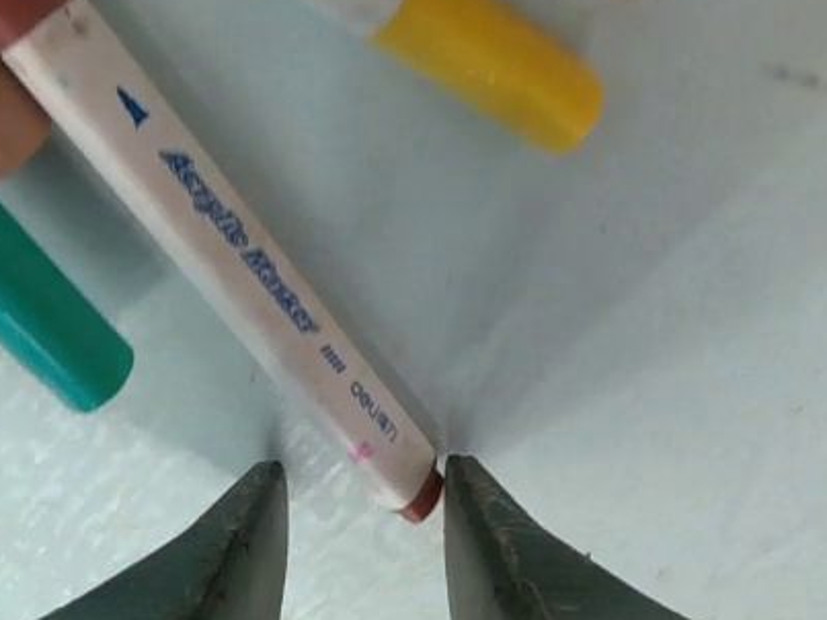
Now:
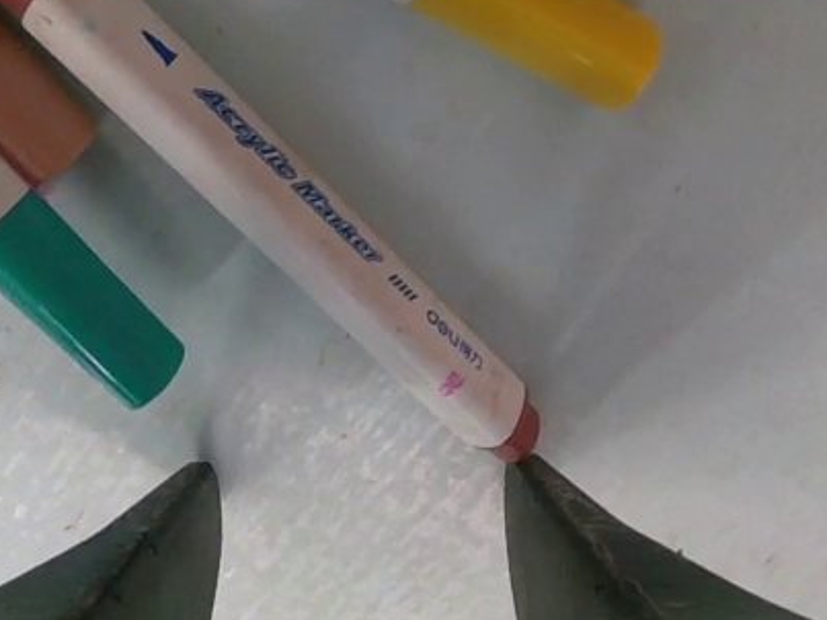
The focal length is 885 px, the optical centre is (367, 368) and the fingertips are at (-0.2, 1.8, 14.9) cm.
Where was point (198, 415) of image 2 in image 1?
[121, 427]
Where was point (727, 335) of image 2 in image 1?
[636, 364]
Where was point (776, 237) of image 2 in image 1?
[686, 277]
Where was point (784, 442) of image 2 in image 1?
[681, 464]
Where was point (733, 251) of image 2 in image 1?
[647, 287]
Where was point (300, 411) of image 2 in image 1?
[226, 426]
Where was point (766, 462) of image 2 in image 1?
[664, 483]
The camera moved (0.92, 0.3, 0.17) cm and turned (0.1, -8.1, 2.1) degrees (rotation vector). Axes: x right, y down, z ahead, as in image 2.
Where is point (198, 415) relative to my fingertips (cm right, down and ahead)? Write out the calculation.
Match in image 1: (121, 427)
Lens distortion: small
With the camera's turn undone = (121, 427) rotated by (-0.1, 8.1, -2.1) degrees = (254, 433)
Shift in x = 254 - 198 = 56 px
Pixels from centre = 254 - 367 = -113 px
Depth = (focal length × move right - pixels from centre × move ahead) / shift = (885 × 0.92 - (-113) × 0.17) / 56 = (814.2 - (-19.21)) / 56 = 833.41 / 56 = 14.9 cm
Right of the camera = (x - centre x) × depth / focal length = (198 - 367) × 14.9 / 885 = -2.8 cm
Down from the camera = (y - centre y) × depth / focal length = (415 - 368) × 14.9 / 885 = 0.8 cm
Offset = (right, down, depth) - fingertips = (-2.8, 0.8, 14.9) - (-0.2, 1.8, 14.9) = (-2.6, -1.0, 0.0) cm
Is that point where the fingertips would close? maybe
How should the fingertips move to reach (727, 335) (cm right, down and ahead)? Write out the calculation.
Match in image 1: (636, 364)
Lens distortion: small
With the camera's turn undone = (636, 364) rotated by (-0.1, 8.1, -2.1) degrees = (779, 353)
Shift in x = 779 - 727 = 52 px
Pixels from centre = 779 - 367 = 412 px
Depth = (focal length × move right - pixels from centre × move ahead) / shift = (885 × 0.92 - 412 × 0.17) / 52 = (814.2 - 70.04) / 52 = 744.16 / 52 = 14.3 cm
Right of the camera = (x - centre x) × depth / focal length = (727 - 367) × 14.3 / 885 = 5.8 cm
Down from the camera = (y - centre y) × depth / focal length = (335 - 368) × 14.3 / 885 = -0.5 cm
Offset = (right, down, depth) - fingertips = (5.8, -0.5, 14.3) - (-0.2, 1.8, 14.9) = (6.0, -2.3, -0.6) cm
Is that point where the fingertips would close? no
